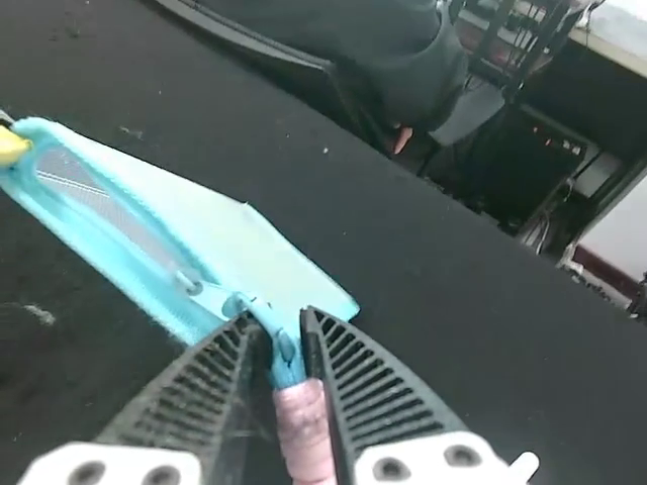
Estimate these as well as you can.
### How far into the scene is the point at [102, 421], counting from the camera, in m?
roughly 0.238 meters

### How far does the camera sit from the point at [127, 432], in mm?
roughly 80 millimeters

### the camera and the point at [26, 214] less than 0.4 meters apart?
yes

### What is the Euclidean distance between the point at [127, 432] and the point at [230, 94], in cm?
roughly 42.5 centimeters

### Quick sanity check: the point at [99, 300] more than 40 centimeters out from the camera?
no

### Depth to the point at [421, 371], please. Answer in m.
roughly 0.303 meters

